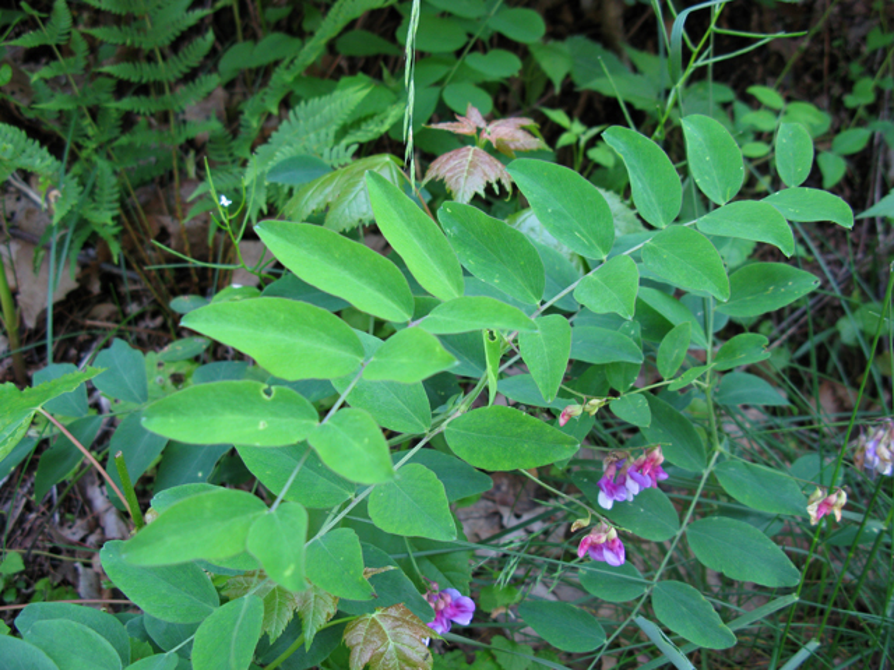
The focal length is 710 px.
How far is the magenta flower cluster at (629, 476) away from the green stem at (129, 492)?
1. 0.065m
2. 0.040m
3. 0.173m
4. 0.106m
3
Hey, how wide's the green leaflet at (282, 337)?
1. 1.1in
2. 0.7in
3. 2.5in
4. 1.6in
2
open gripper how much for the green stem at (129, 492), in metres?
0.003m
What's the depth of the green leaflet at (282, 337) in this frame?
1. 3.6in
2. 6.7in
2
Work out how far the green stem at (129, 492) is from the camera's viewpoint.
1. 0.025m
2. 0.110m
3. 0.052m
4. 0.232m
4
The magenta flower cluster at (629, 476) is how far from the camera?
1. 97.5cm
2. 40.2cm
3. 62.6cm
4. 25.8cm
4
